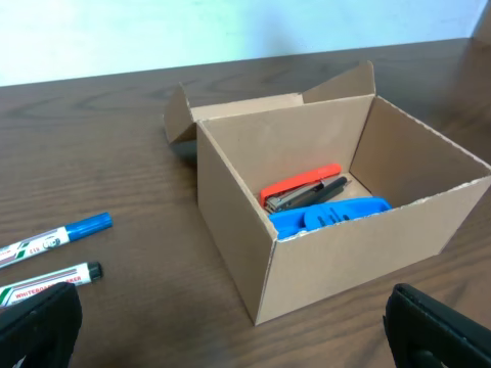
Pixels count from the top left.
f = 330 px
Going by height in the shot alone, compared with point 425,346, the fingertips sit higher.
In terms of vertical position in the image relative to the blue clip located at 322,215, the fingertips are further down.
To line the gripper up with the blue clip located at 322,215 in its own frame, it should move 3.2 inches to the right and 3.2 inches down.
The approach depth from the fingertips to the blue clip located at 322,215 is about 7.2 inches.
